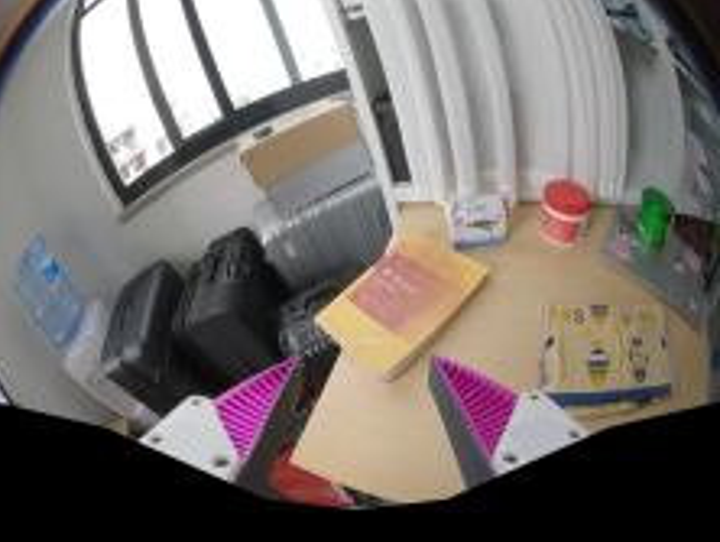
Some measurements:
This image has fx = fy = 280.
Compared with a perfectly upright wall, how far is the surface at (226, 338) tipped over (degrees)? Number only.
4

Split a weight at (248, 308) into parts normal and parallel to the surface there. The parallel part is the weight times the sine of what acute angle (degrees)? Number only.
83

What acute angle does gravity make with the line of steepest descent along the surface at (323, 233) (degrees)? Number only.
3

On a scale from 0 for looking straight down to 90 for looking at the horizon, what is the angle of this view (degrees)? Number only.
49

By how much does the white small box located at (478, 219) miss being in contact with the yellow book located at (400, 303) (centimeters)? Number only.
1.7

